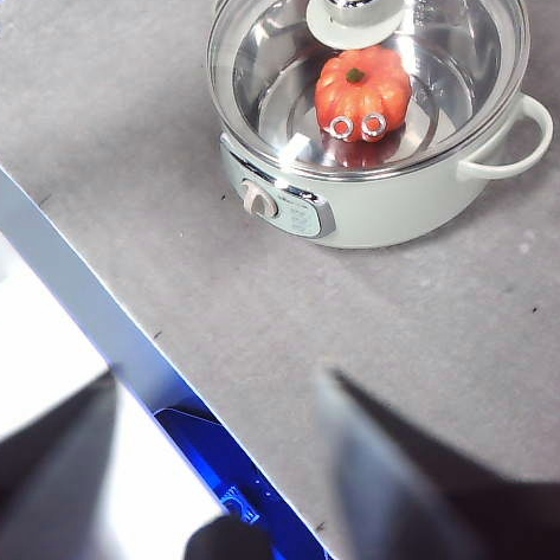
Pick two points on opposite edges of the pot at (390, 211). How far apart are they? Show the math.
Physical span ≈ 23.7 cm
Edges: (220, 120), (552, 120)
Apparent span = 552 - 220 = 332 px
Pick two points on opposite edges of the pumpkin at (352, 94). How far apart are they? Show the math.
Physical span ≈ 7.8 cm
Edges: (315, 94), (411, 94)
Apparent span = 411 - 315 = 96 px
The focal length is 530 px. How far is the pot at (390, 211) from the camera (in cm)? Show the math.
Distance = focal length * physical span / apparent span = 530 * 23.7 / 332 = 37.8 cm
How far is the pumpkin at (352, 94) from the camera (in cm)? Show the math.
Distance = focal length * physical span / apparent span = 530 * 7.8 / 96 = 43.1 cm
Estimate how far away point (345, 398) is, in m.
0.109
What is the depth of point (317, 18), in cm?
39.5
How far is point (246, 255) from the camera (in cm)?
52.5
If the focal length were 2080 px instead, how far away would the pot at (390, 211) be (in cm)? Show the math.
Distance = focal length * physical span / apparent span = 2080 * 23.7 / 332 = 148.5 cm
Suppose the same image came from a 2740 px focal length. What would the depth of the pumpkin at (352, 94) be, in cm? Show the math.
Distance = focal length * physical span / apparent span = 2740 * 7.8 / 96 = 222.6 cm
